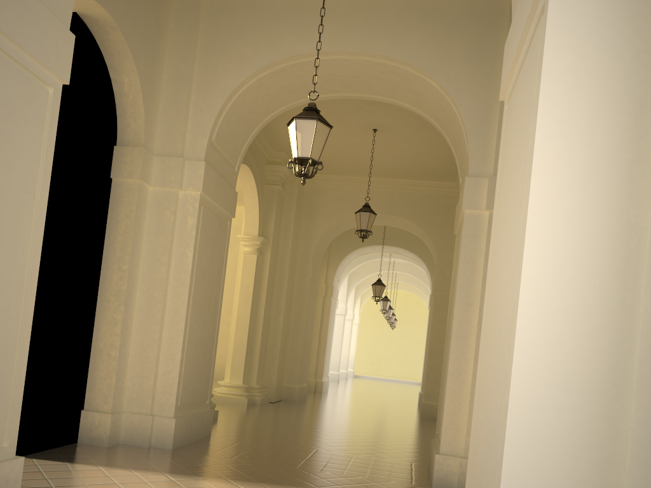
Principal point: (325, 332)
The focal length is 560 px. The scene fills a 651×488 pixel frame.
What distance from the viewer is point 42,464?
239 inches

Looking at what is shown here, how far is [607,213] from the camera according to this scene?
265cm

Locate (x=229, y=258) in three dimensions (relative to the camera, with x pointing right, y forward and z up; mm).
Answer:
(-3650, 21239, 2819)

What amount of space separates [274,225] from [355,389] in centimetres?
1177

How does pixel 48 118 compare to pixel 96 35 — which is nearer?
pixel 48 118

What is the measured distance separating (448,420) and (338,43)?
17.2 feet

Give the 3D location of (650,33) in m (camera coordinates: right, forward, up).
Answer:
(1.55, 2.65, 1.43)

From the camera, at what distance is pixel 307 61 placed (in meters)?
7.81

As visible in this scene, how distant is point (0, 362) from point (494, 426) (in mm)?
3674

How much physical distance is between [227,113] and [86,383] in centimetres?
426

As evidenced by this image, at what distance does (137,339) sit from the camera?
7.67m

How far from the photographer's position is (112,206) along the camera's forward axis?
24.6 ft

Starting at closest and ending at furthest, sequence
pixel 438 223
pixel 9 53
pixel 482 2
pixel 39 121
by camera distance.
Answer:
pixel 9 53 < pixel 39 121 < pixel 482 2 < pixel 438 223

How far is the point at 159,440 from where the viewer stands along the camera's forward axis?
761cm

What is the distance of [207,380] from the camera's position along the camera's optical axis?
878 centimetres

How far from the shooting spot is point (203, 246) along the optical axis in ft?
26.5

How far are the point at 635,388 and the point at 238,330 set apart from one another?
1218cm

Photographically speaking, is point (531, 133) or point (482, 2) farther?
point (482, 2)

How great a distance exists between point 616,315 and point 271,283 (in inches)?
500

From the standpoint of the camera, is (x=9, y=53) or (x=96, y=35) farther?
(x=96, y=35)

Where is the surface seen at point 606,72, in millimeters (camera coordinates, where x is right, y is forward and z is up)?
(1353, 2677, 1251)

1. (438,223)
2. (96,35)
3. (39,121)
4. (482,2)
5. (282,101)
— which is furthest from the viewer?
(438,223)

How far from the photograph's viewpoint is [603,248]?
8.66 ft
